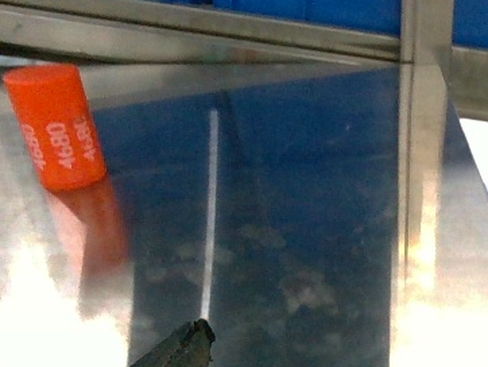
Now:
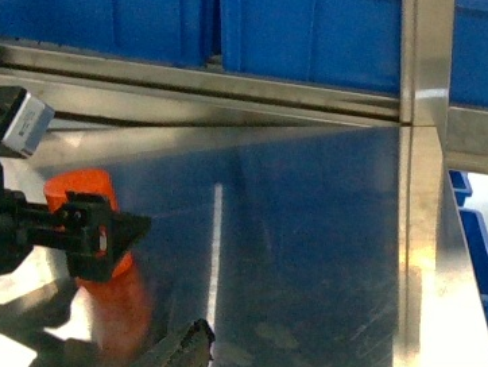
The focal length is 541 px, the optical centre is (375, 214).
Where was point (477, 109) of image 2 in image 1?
[482, 51]
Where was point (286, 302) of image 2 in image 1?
[274, 208]
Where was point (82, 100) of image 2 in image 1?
[63, 35]
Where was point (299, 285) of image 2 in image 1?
[290, 193]
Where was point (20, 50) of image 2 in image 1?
out of view
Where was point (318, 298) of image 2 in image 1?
[310, 204]
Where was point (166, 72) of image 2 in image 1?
[153, 7]
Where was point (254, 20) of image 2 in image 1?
out of view
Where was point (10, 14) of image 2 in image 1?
out of view
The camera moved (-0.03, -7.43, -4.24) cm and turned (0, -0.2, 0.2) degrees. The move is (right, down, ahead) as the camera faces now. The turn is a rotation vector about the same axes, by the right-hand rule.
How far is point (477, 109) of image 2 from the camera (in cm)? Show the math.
In image 1: (482, 51)
Lens distortion: small
With the camera's turn undone = (482, 51) rotated by (0, 0.2, -0.2) degrees = (483, 51)
Parallax in y = 51 - 109 = -58 px
Pixels from centre = 51 - 214 = -163 px
Depth = (focal length · move down - pixels from centre · move ahead) / parallax = (541 · (-7.43) - (-163) · (-4.24)) / (-58) = (-4019.63 - 691.12) / (-58) = -4710.75 / (-58) = 81.2 cm
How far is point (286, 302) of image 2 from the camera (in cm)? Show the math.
In image 1: (274, 208)
Lens distortion: small
With the camera's turn undone = (274, 208) rotated by (0, 0.2, -0.2) degrees = (276, 208)
Parallax in y = 208 - 302 = -94 px
Pixels from centre = 208 - 214 = -6 px
Depth = (focal length · move down - pixels from centre · move ahead) / parallax = (541 · (-7.43) - (-6) · (-4.24)) / (-94) = (-4019.63 - 25.44) / (-94) = -4045.07 / (-94) = 43.0 cm
